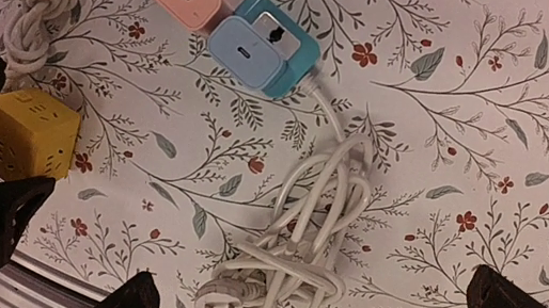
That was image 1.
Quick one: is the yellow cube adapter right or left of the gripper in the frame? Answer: left
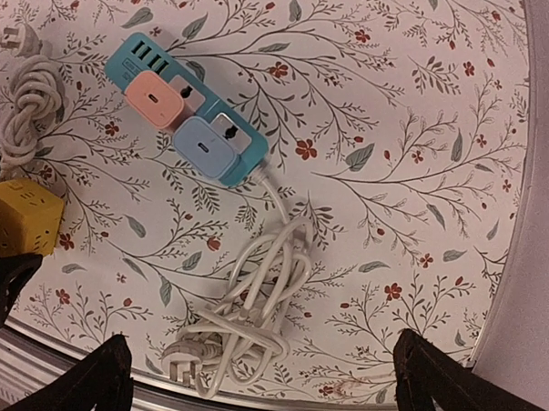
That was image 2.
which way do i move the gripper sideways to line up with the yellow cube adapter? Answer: left
